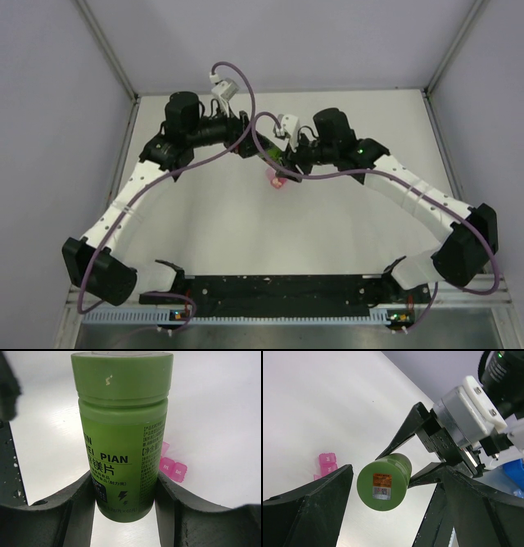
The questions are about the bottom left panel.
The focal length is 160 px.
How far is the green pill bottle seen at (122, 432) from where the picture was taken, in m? About 0.074m.
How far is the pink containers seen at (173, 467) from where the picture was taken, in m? About 0.342m.
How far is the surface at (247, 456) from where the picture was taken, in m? About 0.369m.
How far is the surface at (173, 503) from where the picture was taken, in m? About 0.078m.
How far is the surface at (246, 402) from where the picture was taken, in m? About 0.391m.
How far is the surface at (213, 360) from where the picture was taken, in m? About 0.409m.
